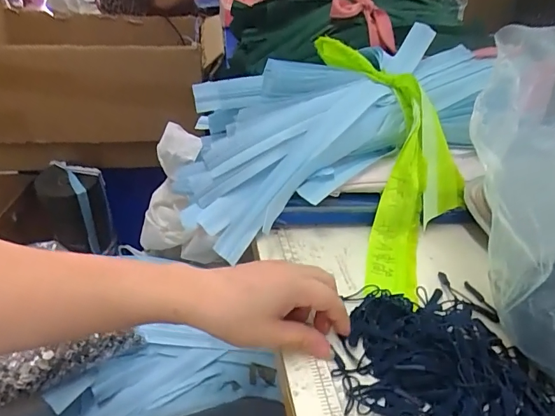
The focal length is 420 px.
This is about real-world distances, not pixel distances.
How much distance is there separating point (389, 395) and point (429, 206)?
24.1 cm

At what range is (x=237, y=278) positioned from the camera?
0.335 meters

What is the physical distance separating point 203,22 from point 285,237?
2.568 feet

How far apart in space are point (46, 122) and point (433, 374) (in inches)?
35.03

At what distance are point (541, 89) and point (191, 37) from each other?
3.014ft

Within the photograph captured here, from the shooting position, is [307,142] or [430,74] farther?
[430,74]

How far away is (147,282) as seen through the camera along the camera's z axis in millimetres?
333

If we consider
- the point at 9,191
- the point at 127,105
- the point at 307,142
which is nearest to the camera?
the point at 307,142

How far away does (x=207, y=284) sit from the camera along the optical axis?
332mm

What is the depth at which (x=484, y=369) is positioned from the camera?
1.123ft

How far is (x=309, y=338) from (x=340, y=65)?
0.344 m

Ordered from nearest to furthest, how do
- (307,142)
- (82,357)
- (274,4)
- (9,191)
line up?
(307,142) < (82,357) < (274,4) < (9,191)

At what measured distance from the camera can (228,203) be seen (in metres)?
0.473

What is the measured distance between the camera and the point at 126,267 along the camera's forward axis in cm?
33.9

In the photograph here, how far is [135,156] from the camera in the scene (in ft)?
3.086

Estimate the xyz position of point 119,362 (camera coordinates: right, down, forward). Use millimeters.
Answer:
(-224, 219, 592)

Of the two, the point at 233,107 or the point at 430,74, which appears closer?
the point at 233,107

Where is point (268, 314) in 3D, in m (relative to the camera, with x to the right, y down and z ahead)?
(-0.007, 0.085, 0.332)

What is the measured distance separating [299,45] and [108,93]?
436mm

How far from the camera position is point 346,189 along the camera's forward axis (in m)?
0.501

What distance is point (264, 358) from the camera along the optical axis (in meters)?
0.634

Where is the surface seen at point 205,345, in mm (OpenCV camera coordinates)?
(-107, 205, 626)

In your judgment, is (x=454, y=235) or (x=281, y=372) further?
(x=454, y=235)
